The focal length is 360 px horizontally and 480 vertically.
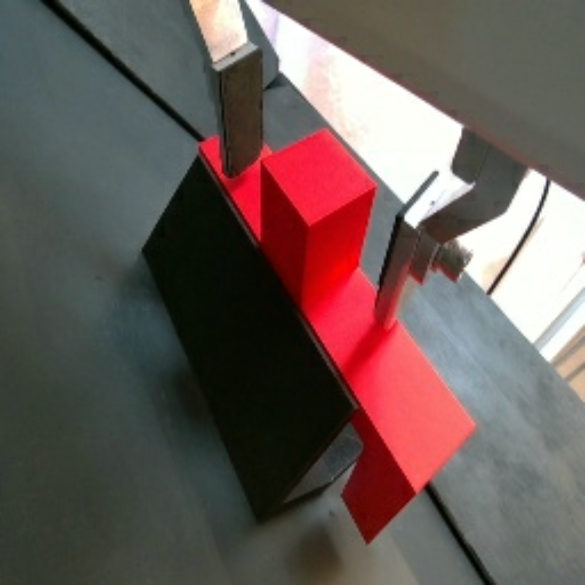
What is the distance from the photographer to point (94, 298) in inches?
5.32

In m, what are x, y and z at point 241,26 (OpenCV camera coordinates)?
(-0.017, -0.077, 0.136)

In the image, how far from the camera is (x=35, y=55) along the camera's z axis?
0.777ft

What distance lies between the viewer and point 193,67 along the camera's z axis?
18.53 inches

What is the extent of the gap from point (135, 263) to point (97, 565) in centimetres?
11.3

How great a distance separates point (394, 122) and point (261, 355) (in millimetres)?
541

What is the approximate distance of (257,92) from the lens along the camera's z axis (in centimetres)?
14.8

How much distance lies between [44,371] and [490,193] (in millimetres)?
124

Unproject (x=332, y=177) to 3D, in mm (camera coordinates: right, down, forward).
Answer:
(17, -31, 126)

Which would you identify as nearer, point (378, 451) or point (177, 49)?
point (378, 451)

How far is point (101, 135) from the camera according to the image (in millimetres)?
239

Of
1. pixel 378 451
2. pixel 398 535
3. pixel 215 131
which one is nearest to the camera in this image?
pixel 378 451

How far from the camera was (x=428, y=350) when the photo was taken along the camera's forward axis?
1.235ft

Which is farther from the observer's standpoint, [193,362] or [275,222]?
[193,362]

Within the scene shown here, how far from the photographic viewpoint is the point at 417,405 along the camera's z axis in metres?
0.12

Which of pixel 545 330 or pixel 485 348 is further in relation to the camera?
pixel 545 330

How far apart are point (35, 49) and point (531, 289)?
0.56 meters

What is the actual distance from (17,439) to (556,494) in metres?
0.40

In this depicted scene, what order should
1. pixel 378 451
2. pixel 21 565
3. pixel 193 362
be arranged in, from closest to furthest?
pixel 21 565 → pixel 378 451 → pixel 193 362

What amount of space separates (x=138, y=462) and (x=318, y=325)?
0.230 ft

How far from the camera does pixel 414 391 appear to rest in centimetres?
12.6

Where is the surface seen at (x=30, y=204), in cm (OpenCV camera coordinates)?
(-10.0, -2.7, 13.9)

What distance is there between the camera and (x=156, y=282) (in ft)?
0.58
